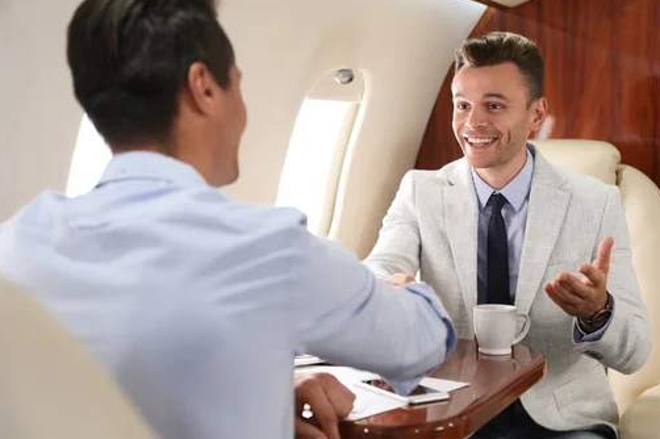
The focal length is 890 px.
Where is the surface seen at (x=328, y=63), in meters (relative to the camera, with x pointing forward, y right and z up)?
(3.13, -0.01, 0.55)

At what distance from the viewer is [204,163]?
1.31m

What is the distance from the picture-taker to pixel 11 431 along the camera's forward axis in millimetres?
759

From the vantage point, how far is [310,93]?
322 cm

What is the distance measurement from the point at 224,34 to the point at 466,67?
136cm

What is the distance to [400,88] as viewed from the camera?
3.54m

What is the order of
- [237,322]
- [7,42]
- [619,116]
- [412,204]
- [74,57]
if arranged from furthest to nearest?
[619,116] > [412,204] > [7,42] > [74,57] > [237,322]

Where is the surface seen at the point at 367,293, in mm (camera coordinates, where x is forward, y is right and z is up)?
(1236, 52, -103)

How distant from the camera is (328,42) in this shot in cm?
306

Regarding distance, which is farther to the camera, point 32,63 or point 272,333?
point 32,63

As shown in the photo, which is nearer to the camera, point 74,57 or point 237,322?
point 237,322

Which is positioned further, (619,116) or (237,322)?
(619,116)

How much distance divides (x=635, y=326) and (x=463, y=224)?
53cm

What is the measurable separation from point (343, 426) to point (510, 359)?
55 cm

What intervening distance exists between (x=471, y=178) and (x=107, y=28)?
1.43 metres

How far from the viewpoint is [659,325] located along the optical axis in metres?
2.73

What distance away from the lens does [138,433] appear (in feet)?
3.00

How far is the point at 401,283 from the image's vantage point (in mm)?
1912

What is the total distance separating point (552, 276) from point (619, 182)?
0.80 metres

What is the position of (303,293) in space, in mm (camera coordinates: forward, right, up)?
(1137, -34, -95)

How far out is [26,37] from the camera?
2.04 m

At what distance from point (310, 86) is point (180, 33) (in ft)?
6.11

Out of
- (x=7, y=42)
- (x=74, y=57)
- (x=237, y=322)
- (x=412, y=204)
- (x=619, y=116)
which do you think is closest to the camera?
(x=237, y=322)
